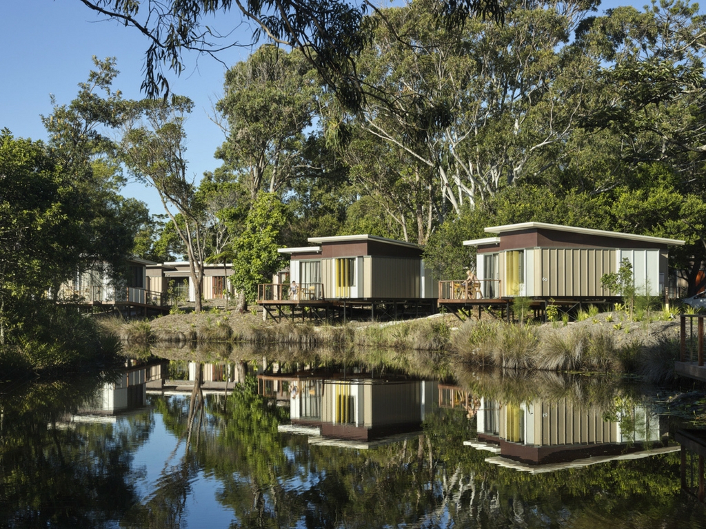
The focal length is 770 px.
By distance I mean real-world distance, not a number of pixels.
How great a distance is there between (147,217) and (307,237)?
13753mm

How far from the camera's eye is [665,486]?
8031 mm

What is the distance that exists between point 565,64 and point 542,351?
60.3ft

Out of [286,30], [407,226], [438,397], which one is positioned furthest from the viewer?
[407,226]

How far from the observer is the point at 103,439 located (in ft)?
35.3

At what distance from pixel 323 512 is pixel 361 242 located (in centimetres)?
2346

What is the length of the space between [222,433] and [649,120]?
34.9 ft

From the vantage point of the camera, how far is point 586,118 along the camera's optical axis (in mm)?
16188

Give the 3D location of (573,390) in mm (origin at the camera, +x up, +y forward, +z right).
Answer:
(-2465, 14984, 4305)

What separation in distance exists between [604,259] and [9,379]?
58.8 feet

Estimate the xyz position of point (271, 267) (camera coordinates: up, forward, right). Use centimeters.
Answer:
(-14, 3350, -353)

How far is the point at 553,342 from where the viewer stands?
18.0 m

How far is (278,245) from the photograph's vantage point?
33.6 m

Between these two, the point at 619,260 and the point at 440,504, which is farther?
the point at 619,260

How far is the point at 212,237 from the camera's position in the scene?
4597 centimetres

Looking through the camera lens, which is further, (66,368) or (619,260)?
(619,260)

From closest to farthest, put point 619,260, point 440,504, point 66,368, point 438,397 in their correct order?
point 440,504, point 438,397, point 66,368, point 619,260

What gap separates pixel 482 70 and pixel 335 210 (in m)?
18.3

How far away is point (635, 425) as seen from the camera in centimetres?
1145

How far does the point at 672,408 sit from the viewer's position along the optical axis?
12.6 meters

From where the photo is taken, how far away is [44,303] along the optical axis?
17031 mm

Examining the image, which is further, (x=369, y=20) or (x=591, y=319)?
(x=591, y=319)

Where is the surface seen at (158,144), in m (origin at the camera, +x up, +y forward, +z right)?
(5.23, 33.62, -8.48)
